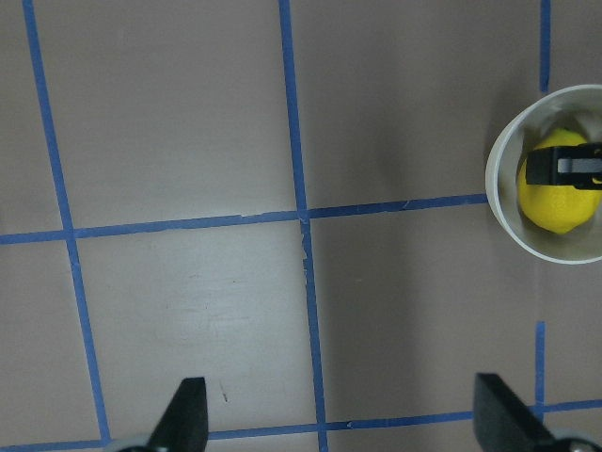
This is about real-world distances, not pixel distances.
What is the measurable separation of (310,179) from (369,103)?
3.65 inches

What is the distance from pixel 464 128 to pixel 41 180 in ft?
1.384

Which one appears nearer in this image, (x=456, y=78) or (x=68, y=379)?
(x=456, y=78)

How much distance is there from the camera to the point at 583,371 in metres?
0.472

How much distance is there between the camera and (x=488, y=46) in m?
0.412

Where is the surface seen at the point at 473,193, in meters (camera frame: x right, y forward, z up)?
(0.169, 0.437, 0.032)

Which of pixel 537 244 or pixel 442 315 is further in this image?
pixel 442 315

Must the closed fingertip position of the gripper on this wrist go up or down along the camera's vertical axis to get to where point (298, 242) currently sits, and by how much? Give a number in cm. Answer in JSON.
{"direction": "up", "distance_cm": 4.1}

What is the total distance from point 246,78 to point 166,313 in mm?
254

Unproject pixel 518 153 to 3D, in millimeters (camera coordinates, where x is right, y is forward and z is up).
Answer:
(211, 429, 71)

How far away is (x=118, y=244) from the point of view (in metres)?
0.446

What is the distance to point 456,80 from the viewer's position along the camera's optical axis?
417mm

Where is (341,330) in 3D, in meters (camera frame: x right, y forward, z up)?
(0.039, 0.463, -0.111)

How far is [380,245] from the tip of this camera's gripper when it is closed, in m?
0.296

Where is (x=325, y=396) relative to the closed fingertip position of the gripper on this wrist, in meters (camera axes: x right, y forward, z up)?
(0.011, 0.316, -0.130)

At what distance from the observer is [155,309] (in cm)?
45.9

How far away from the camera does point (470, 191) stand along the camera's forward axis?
0.437 meters

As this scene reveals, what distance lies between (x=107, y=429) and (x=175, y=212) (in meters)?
0.261

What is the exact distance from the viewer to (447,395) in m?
0.477

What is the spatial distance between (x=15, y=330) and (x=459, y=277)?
47.4 cm

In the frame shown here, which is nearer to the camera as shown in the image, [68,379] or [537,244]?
[537,244]

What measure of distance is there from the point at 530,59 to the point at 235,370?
1.417ft

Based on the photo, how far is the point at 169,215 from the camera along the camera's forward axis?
1.446ft

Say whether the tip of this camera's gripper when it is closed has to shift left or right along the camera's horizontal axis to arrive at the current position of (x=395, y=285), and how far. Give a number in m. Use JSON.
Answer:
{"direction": "right", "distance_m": 0.083}

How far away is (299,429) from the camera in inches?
19.04
